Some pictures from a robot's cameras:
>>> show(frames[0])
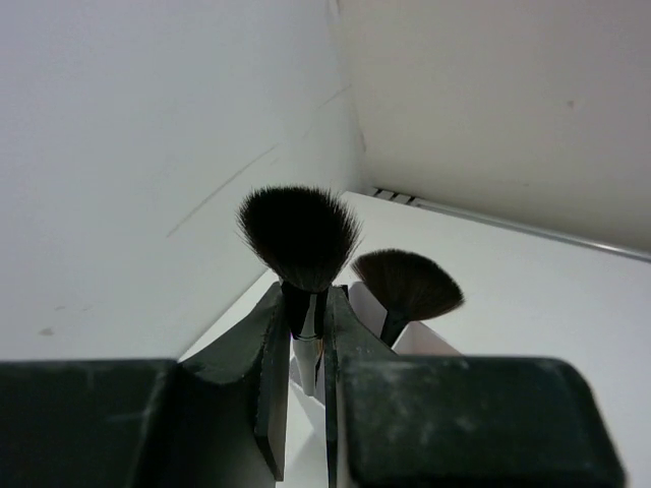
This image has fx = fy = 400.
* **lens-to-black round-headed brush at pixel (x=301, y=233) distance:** 9.2 centimetres
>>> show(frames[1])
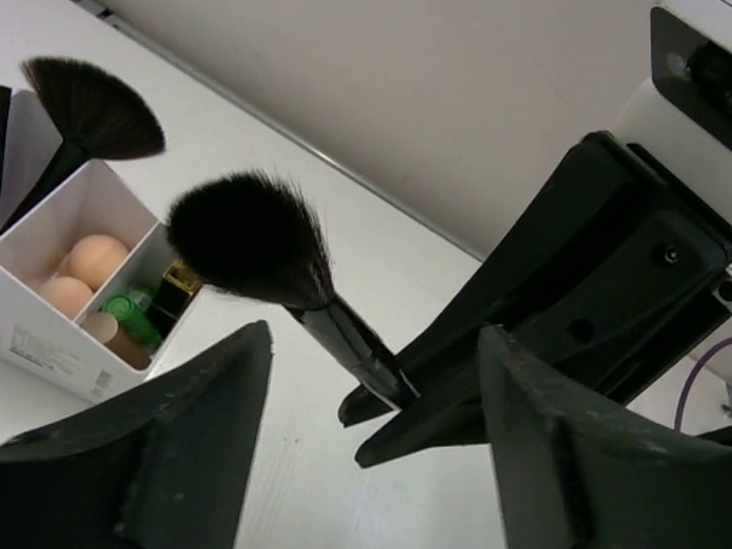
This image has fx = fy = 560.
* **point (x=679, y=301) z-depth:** 15.7 centimetres
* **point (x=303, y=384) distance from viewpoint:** 47.0 centimetres
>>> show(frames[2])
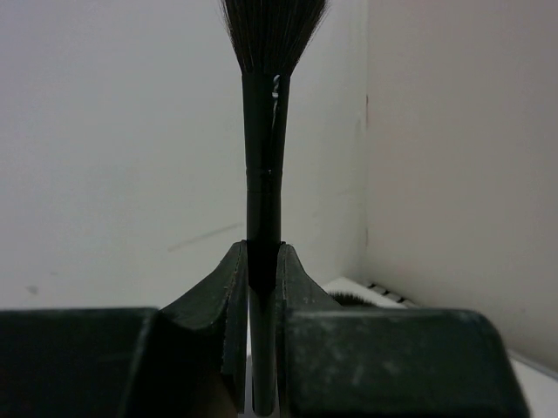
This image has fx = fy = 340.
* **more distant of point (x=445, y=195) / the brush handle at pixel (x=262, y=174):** point (x=445, y=195)
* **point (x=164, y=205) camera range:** 38.5 centimetres
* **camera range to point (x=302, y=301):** 8.5 centimetres
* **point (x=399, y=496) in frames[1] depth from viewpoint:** 45.6 centimetres
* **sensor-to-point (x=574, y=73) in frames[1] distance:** 54.7 centimetres
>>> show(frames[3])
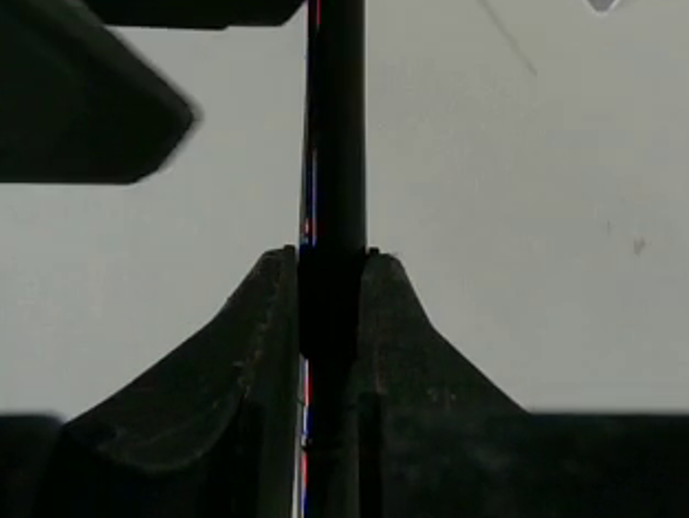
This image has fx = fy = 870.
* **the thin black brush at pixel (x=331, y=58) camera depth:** 14.1 centimetres
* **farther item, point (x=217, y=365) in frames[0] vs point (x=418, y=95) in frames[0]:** point (x=418, y=95) in frames[0]
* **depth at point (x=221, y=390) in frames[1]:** 10.9 centimetres
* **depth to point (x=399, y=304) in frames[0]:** 29.7 centimetres
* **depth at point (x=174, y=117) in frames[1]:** 56.2 centimetres
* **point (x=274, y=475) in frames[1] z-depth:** 41.7 centimetres
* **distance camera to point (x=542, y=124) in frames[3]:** 56.5 centimetres
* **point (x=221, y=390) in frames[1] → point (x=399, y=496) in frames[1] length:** 38.6 centimetres
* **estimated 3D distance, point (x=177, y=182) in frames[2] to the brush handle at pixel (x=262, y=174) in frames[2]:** 27.7 centimetres
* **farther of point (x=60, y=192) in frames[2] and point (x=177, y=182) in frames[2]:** point (x=177, y=182) in frames[2]
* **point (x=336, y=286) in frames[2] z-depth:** 56.6 centimetres
